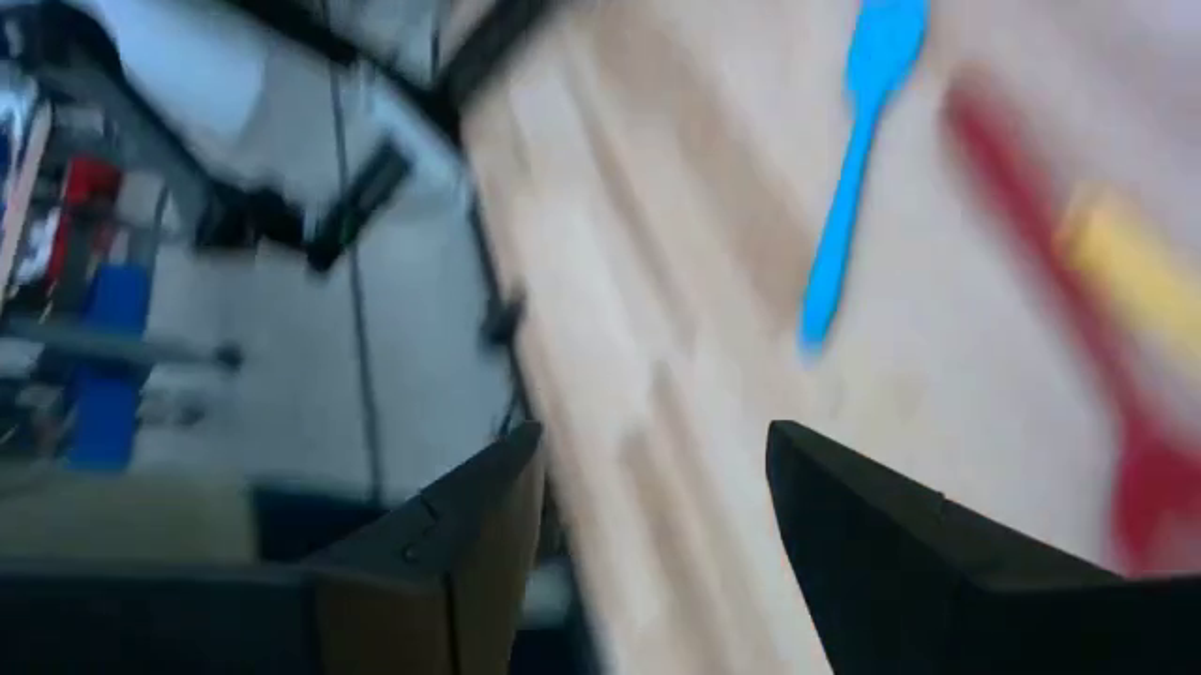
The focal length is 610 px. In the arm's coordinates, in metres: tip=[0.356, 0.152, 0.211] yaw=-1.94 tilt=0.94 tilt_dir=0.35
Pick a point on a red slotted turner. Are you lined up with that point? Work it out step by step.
Red slotted turner: pixel (1156, 490)
Going straight down, the gripper lands at: (962, 489)
Error right in the picture ≈ 0.064 m
Error up in the picture ≈ -0.003 m
Picture right, in the arm's axes = (cos(yaw), sin(yaw)) = (cos(-1.94), sin(-1.94)) = (-0.361, -0.933)
Picture up, in the arm's axes = (-sin(yaw), cos(yaw)) = (0.933, -0.361)
Move = error right · picture right + error up · picture up = 0.064 · (-0.361, -0.933) + (-0.003) · (0.933, -0.361) = (-0.026, -0.059) m
Goal = tip + move = (0.356, 0.152) + (-0.026, -0.059) = (0.330, 0.093) m
Length of the move = √((-0.026)² + (-0.059)²) = 0.064 m
Lined up (within 0.02 m)? 0.064 ≥ 0.02, so no
